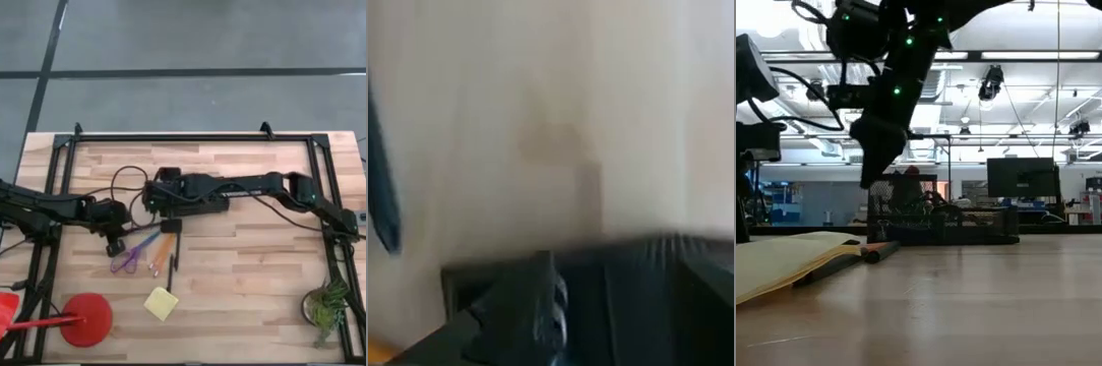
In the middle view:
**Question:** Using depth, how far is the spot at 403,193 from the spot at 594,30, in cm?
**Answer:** It's about 10.7 centimetres.

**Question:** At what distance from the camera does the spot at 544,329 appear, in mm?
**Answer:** Maybe 85 millimetres.

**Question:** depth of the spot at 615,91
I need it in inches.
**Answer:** 8.0 inches or so.

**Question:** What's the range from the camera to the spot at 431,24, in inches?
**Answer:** Looks like 7.0 inches.

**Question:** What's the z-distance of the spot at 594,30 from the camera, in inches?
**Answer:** It's roughly 7.9 inches from the lens.

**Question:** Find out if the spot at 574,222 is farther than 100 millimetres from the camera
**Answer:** Yes

